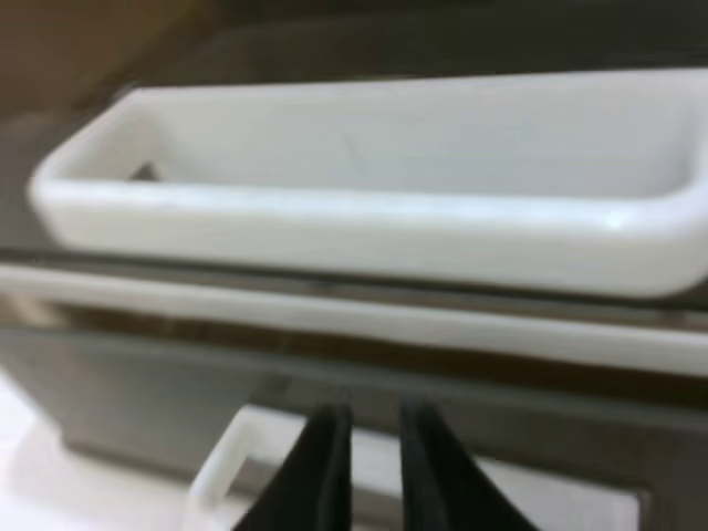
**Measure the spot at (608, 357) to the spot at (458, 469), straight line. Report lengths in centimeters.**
5.7 cm

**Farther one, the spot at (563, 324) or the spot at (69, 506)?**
The spot at (69, 506)

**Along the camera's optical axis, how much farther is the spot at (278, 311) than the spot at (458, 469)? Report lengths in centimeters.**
6.7 cm

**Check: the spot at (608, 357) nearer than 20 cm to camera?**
Yes

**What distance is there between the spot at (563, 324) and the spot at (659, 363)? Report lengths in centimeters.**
1.9 cm

